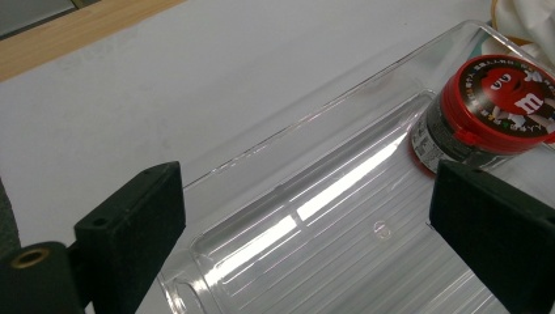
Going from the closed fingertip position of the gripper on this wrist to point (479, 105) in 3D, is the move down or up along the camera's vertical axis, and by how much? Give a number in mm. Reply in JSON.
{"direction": "up", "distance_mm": 38}

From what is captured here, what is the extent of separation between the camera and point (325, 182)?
229 millimetres

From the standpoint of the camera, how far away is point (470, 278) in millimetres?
196

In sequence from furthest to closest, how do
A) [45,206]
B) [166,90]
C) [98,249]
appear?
[166,90]
[45,206]
[98,249]

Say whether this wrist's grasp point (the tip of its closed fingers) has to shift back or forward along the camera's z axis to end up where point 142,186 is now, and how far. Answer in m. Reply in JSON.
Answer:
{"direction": "back", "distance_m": 0.034}

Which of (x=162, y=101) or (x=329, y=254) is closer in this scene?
(x=329, y=254)

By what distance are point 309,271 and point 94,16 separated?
0.387 metres

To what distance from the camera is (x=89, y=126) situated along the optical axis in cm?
26.1

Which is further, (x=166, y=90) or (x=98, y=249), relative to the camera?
(x=166, y=90)

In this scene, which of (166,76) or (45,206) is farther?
(166,76)

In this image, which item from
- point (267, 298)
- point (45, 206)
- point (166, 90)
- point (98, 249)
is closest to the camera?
point (98, 249)

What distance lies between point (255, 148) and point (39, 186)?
185 millimetres

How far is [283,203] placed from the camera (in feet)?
0.731

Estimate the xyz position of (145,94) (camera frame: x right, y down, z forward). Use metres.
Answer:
(-0.128, -0.060, 0.274)

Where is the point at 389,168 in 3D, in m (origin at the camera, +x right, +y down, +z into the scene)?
(0.091, 0.009, 0.232)

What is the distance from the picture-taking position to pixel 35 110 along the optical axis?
10.65 inches

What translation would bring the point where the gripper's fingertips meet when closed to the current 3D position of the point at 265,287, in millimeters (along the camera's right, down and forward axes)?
(-18, 83, 84)

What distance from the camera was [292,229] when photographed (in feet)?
0.702

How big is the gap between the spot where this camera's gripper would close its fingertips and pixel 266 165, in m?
0.125

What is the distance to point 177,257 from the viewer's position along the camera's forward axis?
209 millimetres

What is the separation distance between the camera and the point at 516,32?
0.812 ft

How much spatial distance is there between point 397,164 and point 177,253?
186 millimetres

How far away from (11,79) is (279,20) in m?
0.283

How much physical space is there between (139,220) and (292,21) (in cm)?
29.4

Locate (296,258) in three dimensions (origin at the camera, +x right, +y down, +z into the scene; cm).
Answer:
(1.3, 7.3, 20.5)

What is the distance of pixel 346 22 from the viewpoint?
0.307 meters

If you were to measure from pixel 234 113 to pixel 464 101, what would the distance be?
0.177 metres
